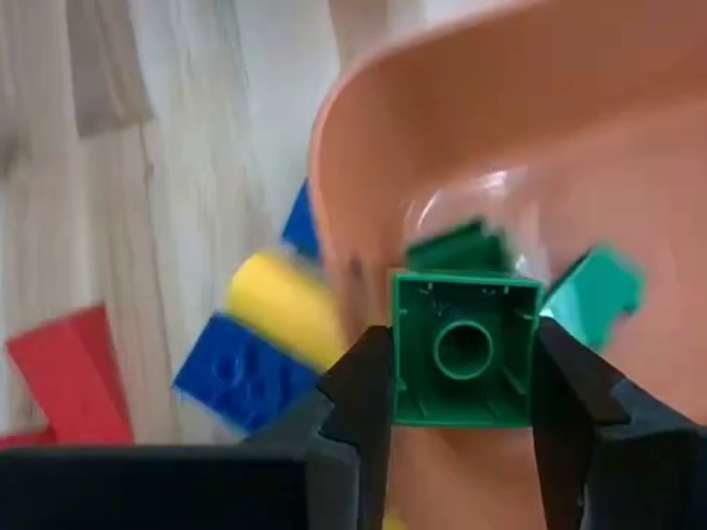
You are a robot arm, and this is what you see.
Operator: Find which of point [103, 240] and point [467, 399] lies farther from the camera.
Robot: Point [103, 240].
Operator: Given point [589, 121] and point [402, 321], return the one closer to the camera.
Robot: Point [402, 321].
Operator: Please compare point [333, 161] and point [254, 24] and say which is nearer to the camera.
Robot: Point [333, 161].
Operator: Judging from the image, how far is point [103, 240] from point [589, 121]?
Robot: 0.218 m.
